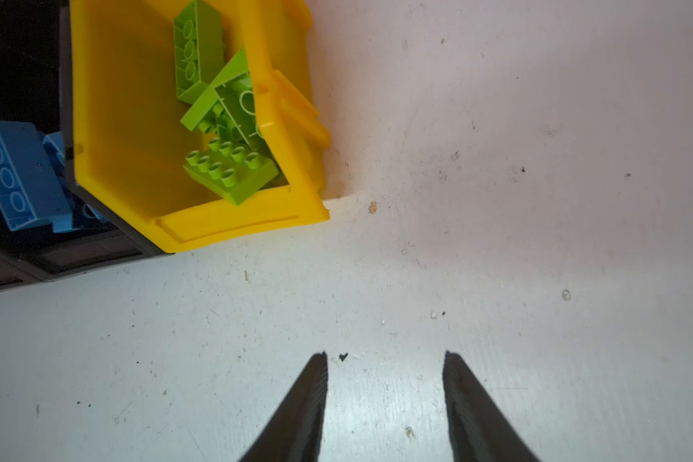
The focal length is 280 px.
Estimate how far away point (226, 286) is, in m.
0.219
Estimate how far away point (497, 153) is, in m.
0.179
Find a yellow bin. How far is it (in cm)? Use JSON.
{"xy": [133, 143], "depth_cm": 17.6}
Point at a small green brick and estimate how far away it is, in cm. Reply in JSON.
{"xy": [231, 169], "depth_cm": 16.0}
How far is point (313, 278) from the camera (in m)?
0.202
